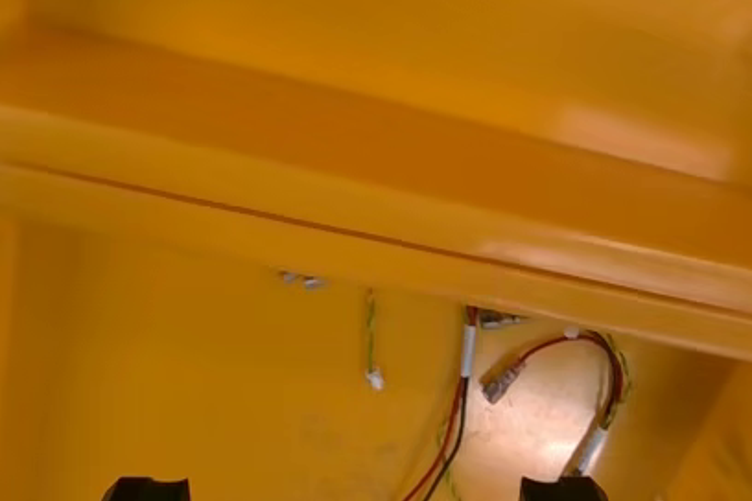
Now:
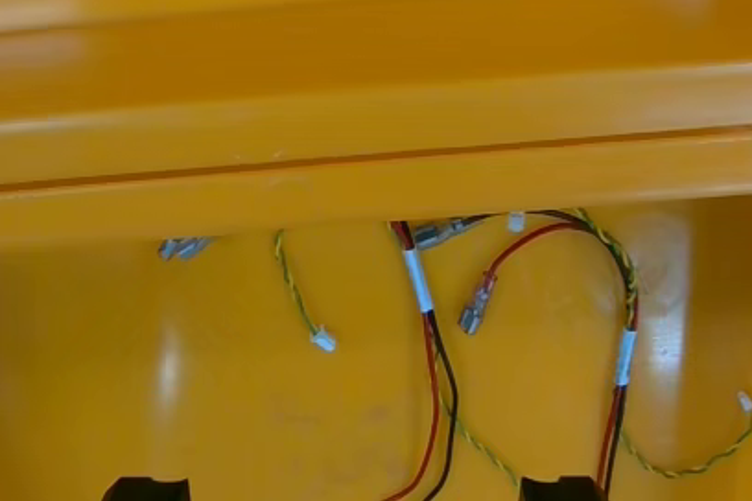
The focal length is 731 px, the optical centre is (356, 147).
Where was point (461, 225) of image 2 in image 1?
[519, 319]
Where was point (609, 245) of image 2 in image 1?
[617, 364]
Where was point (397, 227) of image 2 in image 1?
[470, 309]
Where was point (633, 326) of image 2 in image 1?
[606, 427]
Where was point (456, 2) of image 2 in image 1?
[586, 161]
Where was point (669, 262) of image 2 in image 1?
[648, 386]
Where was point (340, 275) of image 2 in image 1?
[408, 331]
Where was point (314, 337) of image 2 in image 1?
[369, 375]
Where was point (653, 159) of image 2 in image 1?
[721, 328]
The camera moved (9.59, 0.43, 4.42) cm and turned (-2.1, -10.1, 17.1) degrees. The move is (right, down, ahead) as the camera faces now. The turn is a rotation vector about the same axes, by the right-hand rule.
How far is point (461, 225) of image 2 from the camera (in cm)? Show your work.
In image 1: (519, 319)
Lens distortion: small
Corrected for the turn = (519, 319) rotated by (2.1, 10.1, -17.1) degrees = (701, 223)
Shift in x = 701 - 461 = 240 px
Pixels from centre = 701 - 356 = 345 px
Depth = (focal length * move right - pixels from centre * move ahead) / shift = (731 * 9.59 - 345 * 4.42) / 240 = (7010.29 - 1524.9) / 240 = 5485.39 / 240 = 22.9 cm
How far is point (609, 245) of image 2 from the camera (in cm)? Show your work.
In image 1: (617, 364)
Lens distortion: small
Corrected for the turn = (617, 364) rotated by (2.1, 10.1, -17.1) degrees = (824, 241)
Shift in x = 824 - 609 = 215 px
Pixels from centre = 824 - 356 = 468 px
Depth = (focal length * move right - pixels from centre * move ahead) / shift = (731 * 9.59 - 468 * 4.42) / 215 = (7010.29 - 2068.56) / 215 = 4941.73 / 215 = 23.0 cm
